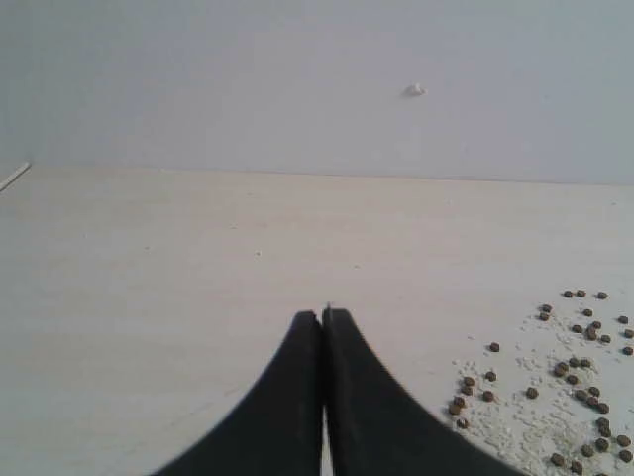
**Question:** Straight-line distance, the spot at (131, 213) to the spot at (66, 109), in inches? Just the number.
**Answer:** 7.5

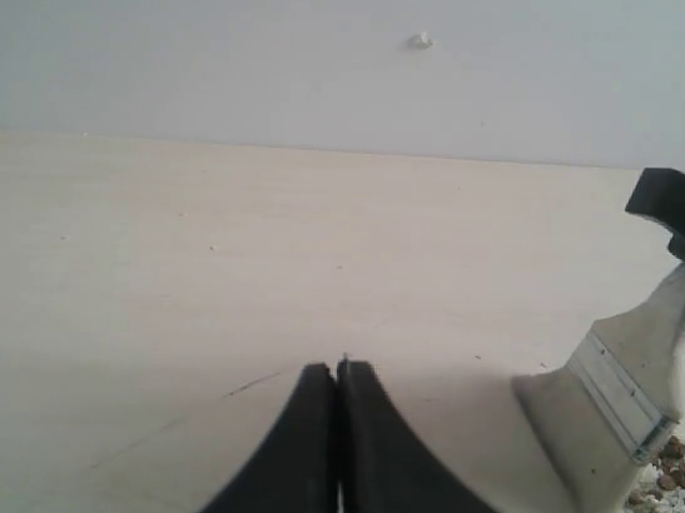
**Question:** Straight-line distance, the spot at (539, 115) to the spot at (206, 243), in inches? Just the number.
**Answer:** 15.2

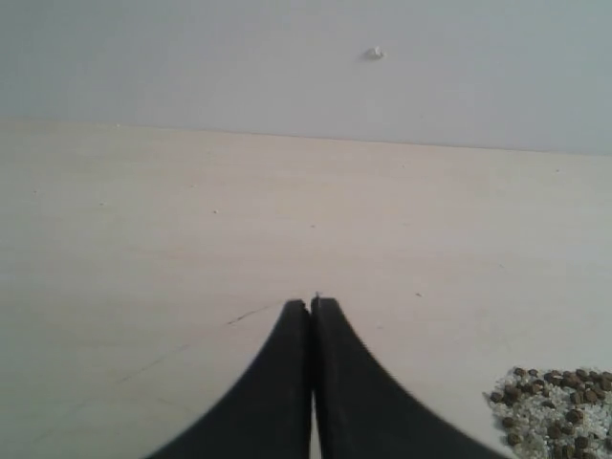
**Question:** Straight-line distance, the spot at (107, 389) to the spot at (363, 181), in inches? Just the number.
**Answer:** 14.5

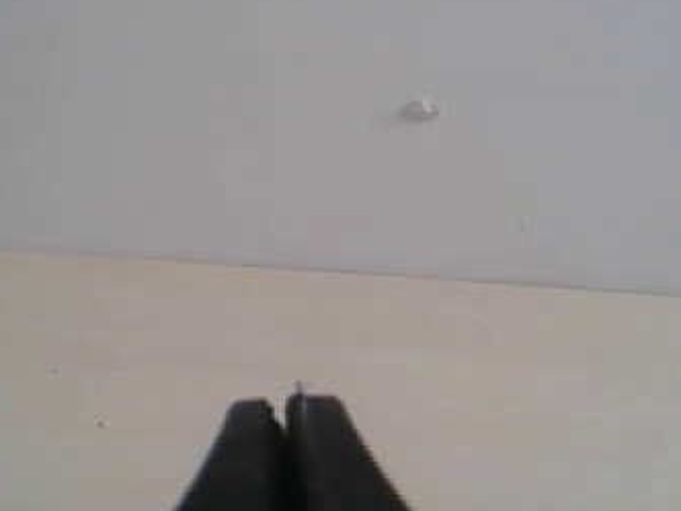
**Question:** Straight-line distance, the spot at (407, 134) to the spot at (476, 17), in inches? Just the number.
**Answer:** 3.5

